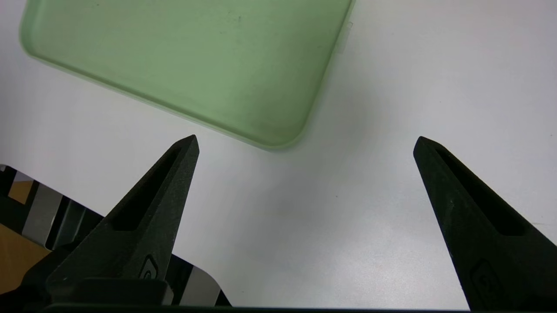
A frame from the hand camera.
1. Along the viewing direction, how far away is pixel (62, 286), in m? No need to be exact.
roughly 0.06 meters
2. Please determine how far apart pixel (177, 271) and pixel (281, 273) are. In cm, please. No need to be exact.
roughly 12 centimeters
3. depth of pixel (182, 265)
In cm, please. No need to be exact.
roughly 31 centimeters
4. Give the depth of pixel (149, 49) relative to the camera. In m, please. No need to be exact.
roughly 0.31 meters
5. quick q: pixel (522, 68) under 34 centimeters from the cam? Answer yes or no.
yes
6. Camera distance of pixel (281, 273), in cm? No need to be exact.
roughly 27 centimeters
